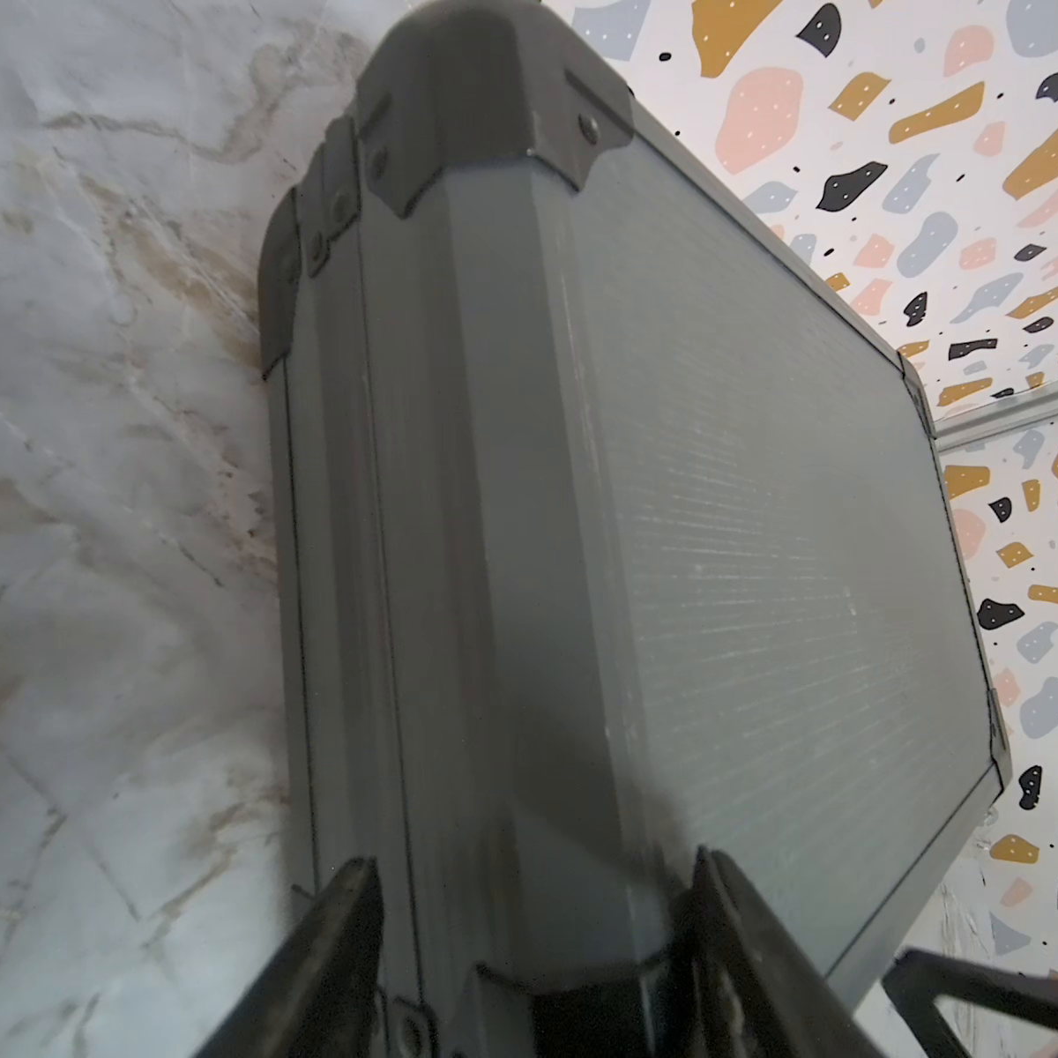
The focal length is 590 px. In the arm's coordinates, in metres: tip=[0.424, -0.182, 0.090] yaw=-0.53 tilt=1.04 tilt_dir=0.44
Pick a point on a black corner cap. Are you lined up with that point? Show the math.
Black corner cap: pixel (485, 82)
Going straight down, the gripper lands at: (537, 886)
Offset right in the picture ≈ -0.030 m
Offset up in the picture ≈ 0.120 m
Picture right, in the arm's axes = (cos(yaw), sin(yaw)) = (cos(-0.53), sin(-0.53)) = (0.863, -0.506)
Picture up, in the arm's axes = (-sin(yaw), cos(yaw)) = (0.506, 0.863)
Move = offset right × picture right + offset up × picture up = -0.030 × (0.863, -0.506) + 0.120 × (0.506, 0.863) = (0.035, 0.119) m
New position = tip + move = (0.424, -0.182) + (0.035, 0.119) = (0.459, -0.063) m
Length of the move = √(0.035² + 0.119²) = 0.124 m
Lined up (within 0.02 m)? 0.124 ≥ 0.02, so no
